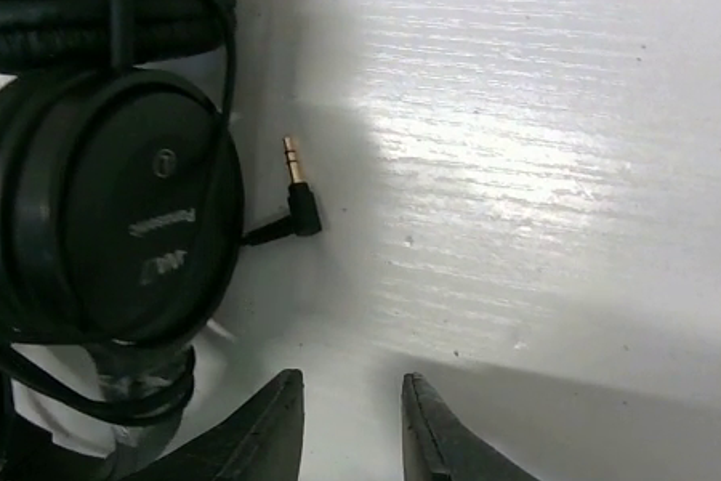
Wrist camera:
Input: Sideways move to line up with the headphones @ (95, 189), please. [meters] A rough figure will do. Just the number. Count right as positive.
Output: -0.05
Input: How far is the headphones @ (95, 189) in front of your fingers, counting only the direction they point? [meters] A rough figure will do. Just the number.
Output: 0.02
